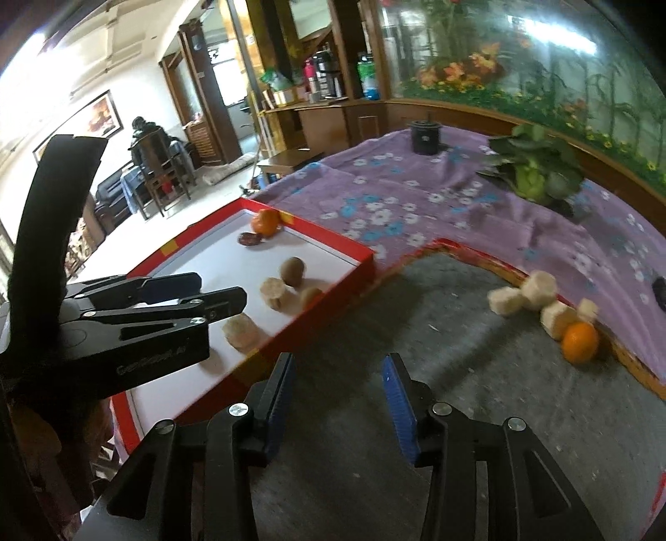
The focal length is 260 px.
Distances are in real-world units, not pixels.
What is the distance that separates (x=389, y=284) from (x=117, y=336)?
0.655 feet

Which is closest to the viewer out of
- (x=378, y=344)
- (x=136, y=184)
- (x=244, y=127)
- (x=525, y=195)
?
(x=378, y=344)

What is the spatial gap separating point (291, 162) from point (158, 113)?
3.94 m

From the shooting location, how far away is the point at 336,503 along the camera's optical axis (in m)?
0.12

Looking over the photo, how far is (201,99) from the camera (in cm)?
235.3

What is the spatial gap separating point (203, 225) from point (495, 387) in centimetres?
39.9

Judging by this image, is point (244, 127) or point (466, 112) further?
point (244, 127)

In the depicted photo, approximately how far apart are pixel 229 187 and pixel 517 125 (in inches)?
104.80

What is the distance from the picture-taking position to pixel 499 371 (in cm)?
15.3

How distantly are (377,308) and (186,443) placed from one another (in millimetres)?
172

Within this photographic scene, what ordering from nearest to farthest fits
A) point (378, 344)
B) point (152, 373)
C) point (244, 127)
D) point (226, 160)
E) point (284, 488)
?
point (152, 373), point (284, 488), point (378, 344), point (226, 160), point (244, 127)

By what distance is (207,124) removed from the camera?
106.66 inches

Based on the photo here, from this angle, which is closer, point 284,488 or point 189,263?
point 284,488

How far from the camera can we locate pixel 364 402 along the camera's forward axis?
15.9 cm

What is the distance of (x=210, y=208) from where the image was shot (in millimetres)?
2199

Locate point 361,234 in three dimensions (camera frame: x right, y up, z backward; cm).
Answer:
(2.9, 6.9, -28.4)

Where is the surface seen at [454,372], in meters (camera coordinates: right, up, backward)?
(0.083, -0.053, -0.160)

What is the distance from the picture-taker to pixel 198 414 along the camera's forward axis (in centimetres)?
14.5

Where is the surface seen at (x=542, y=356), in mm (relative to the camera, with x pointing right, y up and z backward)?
(161, -47, -148)

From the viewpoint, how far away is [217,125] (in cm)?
269.8

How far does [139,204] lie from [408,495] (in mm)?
3822

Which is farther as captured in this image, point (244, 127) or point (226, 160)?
point (244, 127)

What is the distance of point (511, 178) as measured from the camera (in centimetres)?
29.1
